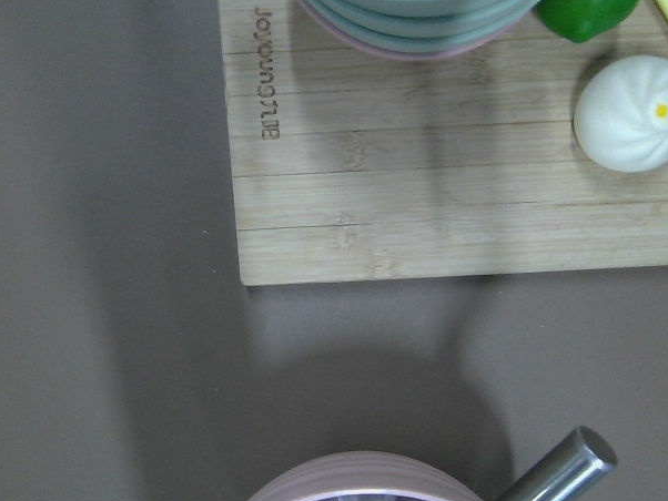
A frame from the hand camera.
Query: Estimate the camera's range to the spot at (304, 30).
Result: Approx. 0.282 m.
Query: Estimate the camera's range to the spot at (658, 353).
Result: Approx. 0.324 m.
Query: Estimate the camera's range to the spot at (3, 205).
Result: Approx. 0.314 m.
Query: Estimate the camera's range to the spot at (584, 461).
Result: Approx. 0.193 m.
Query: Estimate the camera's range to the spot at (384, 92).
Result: Approx. 0.287 m.
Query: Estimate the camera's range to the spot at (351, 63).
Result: Approx. 0.285 m.
